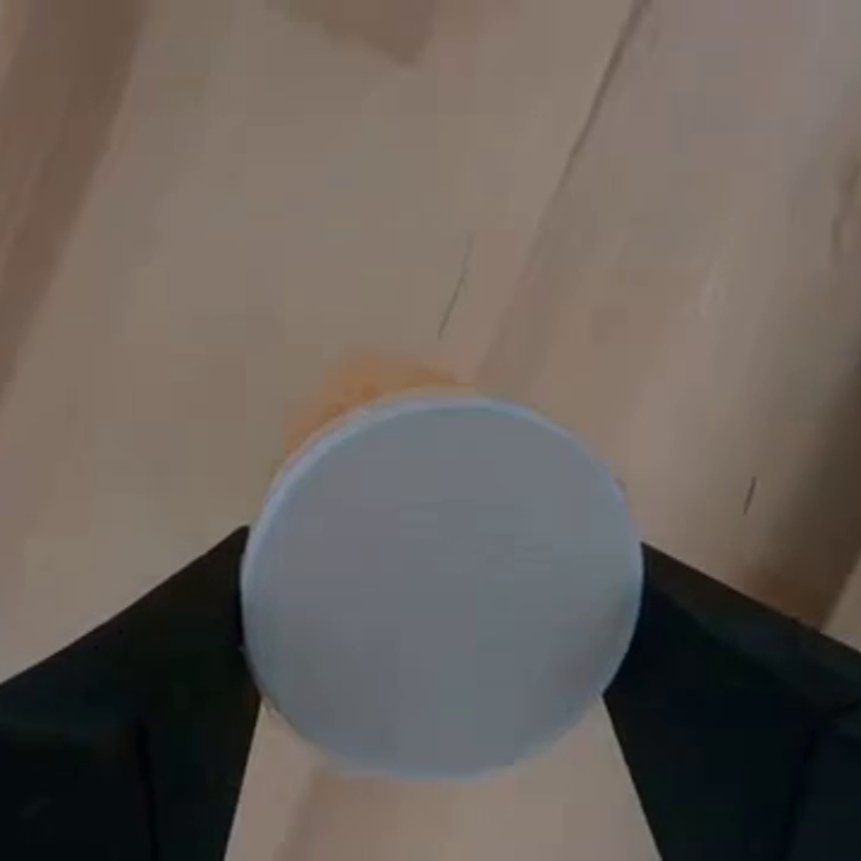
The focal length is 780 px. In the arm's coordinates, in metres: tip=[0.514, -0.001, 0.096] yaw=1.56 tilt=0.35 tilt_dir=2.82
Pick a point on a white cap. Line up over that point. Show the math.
White cap: pixel (443, 553)
Spot straight below the gripper: (437, 572)
Gap right in the picture ≈ -0.004 m
Gap up in the picture ≈ 0.007 m
Picture right, in the arm's axes = (cos(yaw), sin(yaw)) = (cos(1.56), sin(1.56)) = (0.011, 1.000)
Picture up, in the arm's axes = (-sin(yaw), cos(yaw)) = (-1.000, 0.011)
Move = gap right · picture right + gap up · picture up = -0.004 · (0.011, 1.000) + 0.007 · (-1.000, 0.011) = (-0.007, -0.004) m
Target = tip + move = (0.514, -0.001) + (-0.007, -0.004) = (0.507, -0.005) m
Distance to move = √((-0.007)² + (-0.004)²) = 0.008 m
Lined up before moving (within 0.02 m)? 0.008 < 0.02, so yes
